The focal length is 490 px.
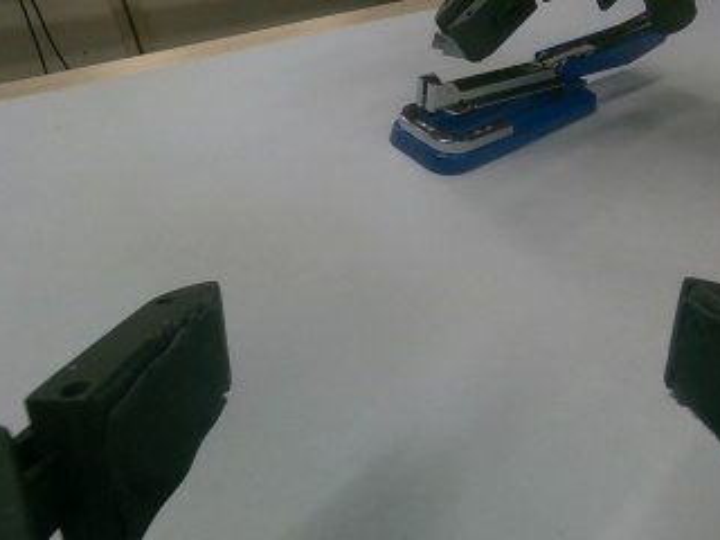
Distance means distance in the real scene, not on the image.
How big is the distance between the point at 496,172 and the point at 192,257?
15.6 cm

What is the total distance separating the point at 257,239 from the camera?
223 millimetres

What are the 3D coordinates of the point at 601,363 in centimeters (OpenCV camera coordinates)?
(8.6, 3.3, 16.7)

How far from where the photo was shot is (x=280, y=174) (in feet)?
0.855

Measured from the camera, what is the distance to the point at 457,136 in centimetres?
25.0

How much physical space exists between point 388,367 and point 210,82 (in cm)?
26.7

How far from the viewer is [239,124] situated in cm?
30.2

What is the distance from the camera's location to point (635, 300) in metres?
0.187

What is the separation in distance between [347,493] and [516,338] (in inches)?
3.19

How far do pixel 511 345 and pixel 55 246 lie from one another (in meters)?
0.199

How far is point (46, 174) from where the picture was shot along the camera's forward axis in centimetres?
26.7

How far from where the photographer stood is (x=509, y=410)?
0.511 ft

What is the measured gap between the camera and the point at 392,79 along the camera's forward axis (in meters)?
0.344

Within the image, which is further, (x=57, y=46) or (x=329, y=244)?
(x=57, y=46)

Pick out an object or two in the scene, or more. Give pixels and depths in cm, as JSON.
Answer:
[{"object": "stapler", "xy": [496, 118], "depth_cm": 26.3}]

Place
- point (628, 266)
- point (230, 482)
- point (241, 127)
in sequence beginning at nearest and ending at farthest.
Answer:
point (230, 482) → point (628, 266) → point (241, 127)

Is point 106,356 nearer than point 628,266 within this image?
Yes

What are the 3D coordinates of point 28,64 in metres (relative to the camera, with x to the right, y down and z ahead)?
(-0.770, -0.480, 1.196)
